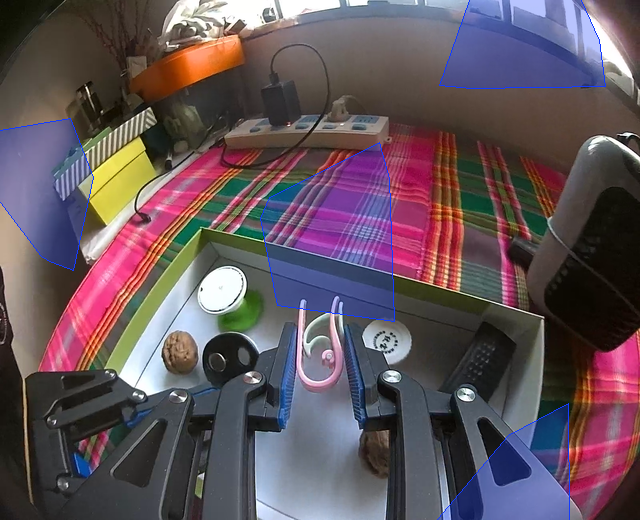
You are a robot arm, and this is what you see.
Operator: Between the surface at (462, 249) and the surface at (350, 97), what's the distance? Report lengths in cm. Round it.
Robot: 28
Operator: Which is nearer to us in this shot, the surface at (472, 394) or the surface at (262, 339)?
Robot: surface at (472, 394)
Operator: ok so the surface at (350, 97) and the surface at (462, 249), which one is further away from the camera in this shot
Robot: surface at (350, 97)
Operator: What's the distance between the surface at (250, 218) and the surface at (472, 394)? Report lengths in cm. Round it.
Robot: 22
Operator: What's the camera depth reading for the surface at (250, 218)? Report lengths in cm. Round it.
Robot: 23
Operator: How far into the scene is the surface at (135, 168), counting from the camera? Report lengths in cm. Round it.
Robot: 33
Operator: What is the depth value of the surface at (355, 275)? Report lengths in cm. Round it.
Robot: 14
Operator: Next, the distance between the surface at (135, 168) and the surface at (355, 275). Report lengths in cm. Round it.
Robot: 44
